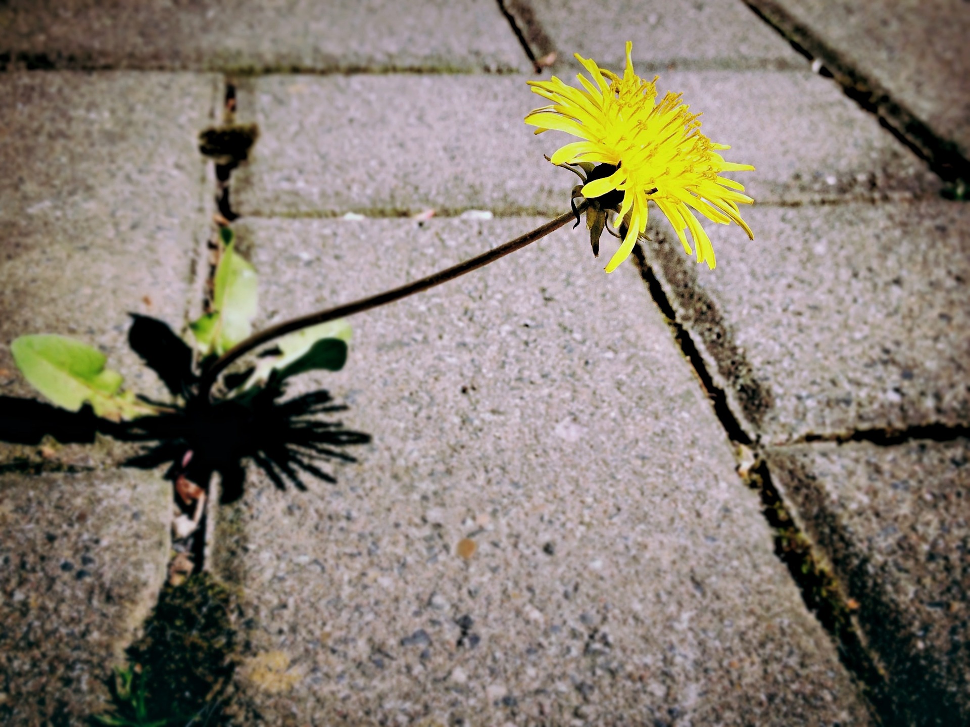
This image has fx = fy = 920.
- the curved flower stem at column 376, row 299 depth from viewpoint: 171 millimeters
